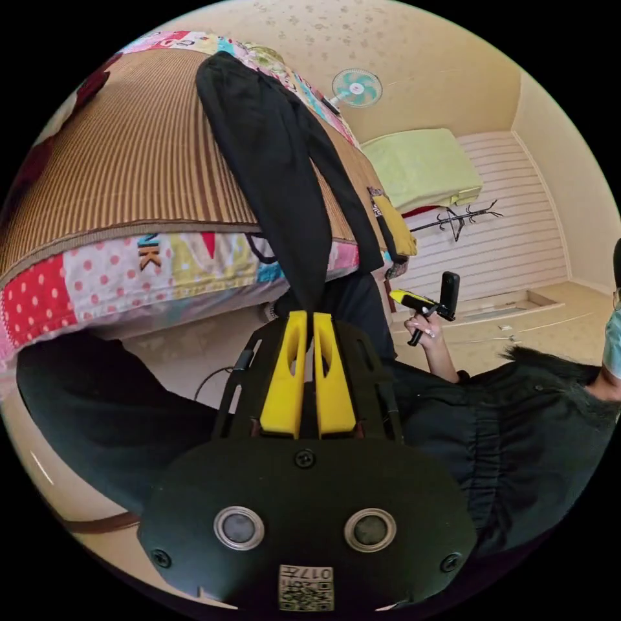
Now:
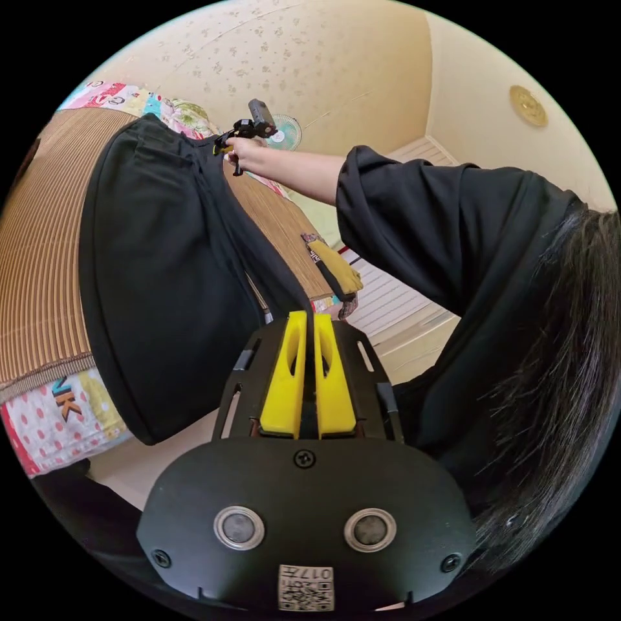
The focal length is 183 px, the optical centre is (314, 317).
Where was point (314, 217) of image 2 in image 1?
[383, 174]
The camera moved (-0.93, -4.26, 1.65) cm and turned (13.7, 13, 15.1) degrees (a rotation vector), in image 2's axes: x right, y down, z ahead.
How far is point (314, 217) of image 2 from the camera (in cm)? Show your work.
In image 1: (383, 174)
Lens distortion: too large to triangulate
Estimated depth ≈ 171.0 cm
